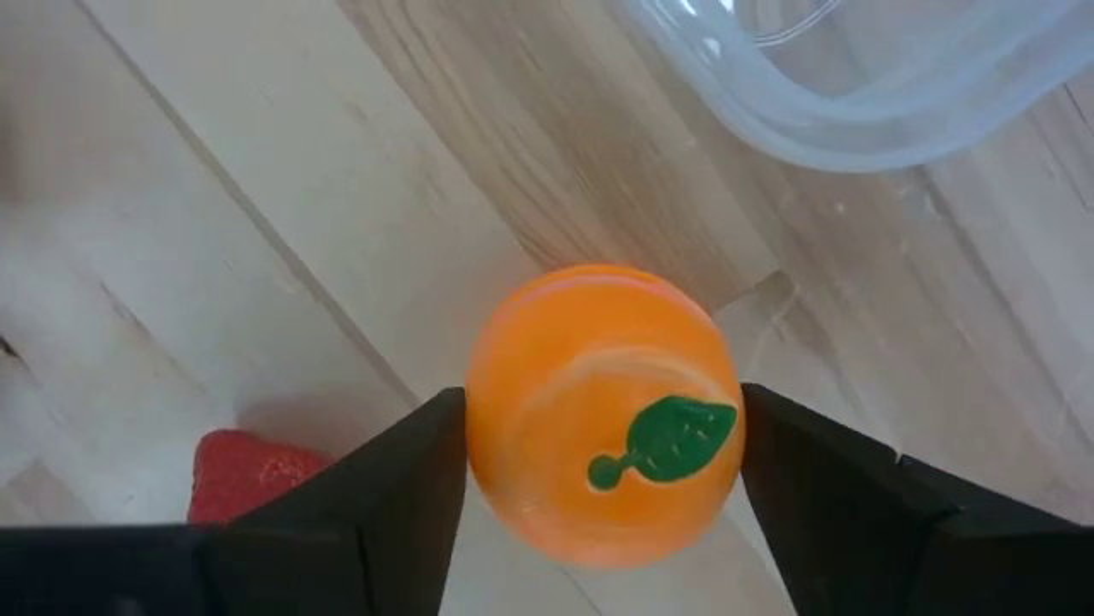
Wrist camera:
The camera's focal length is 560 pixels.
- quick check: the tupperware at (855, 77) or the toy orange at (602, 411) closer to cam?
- the toy orange
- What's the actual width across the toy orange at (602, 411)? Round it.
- approximately 5 cm
